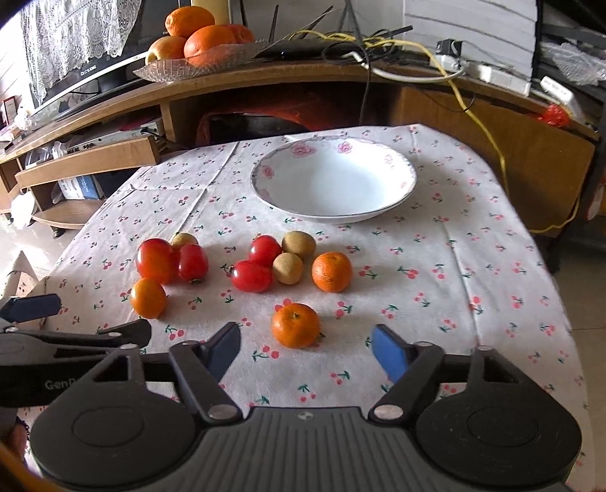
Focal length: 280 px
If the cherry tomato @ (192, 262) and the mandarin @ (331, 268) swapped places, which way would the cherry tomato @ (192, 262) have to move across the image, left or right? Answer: right
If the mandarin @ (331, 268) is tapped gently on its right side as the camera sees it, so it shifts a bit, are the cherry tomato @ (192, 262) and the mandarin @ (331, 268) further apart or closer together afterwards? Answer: closer together
